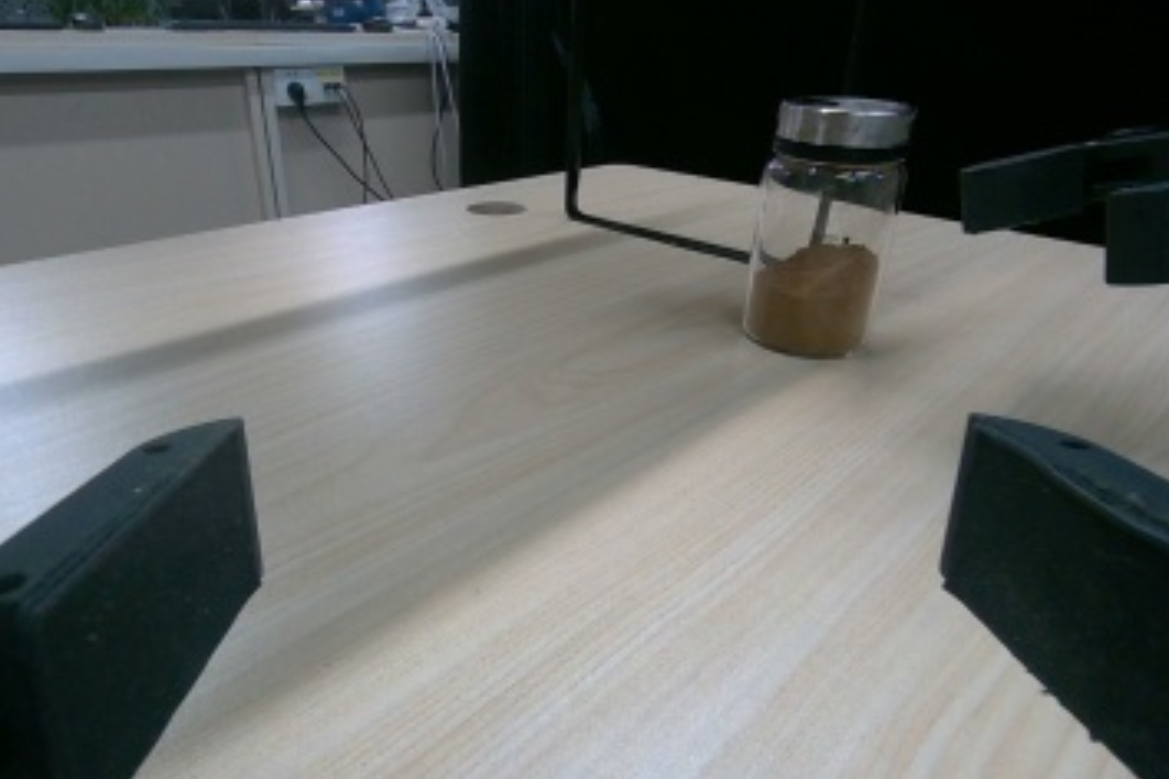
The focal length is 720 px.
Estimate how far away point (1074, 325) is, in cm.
37.6
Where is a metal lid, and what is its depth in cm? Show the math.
Location: (860, 123)
Endpoints: (777, 122), (909, 122)
Span in pixels = 909 - 777 = 132 px
True span: about 5.2 cm
Distance from the camera = focal length * true span / span in pixels = 720 * 5.2 / 132 = 28.4 cm
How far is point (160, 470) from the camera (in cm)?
7.0
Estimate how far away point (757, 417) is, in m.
0.281
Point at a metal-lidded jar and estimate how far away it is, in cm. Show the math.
Location: (837, 173)
Endpoints: (761, 215), (888, 235)
Span in pixels = sqrt((888 - 761)^2 + (235 - 215)^2) = 129 px
True span: about 5.4 cm
Distance from the camera = focal length * true span / span in pixels = 720 * 5.4 / 129 = 30.1 cm
